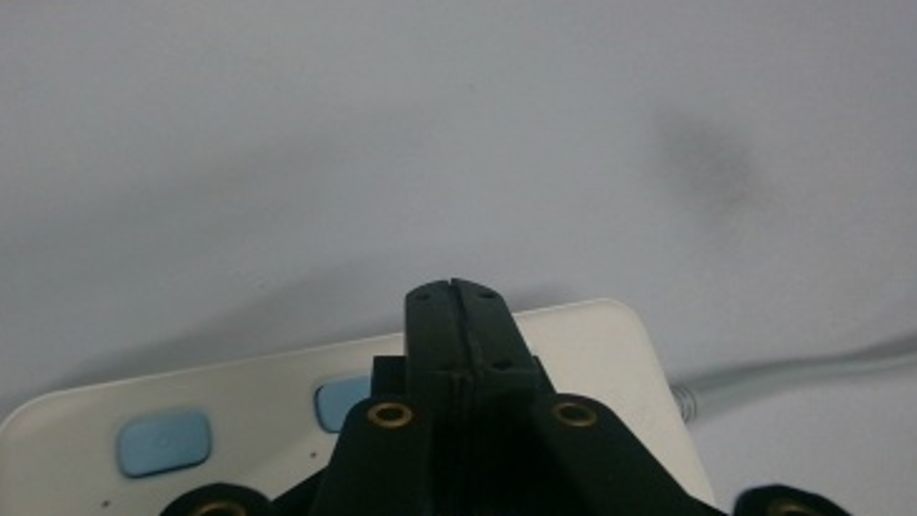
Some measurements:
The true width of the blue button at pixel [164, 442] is 1.2 cm.
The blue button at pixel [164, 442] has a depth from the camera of 11.4 cm.
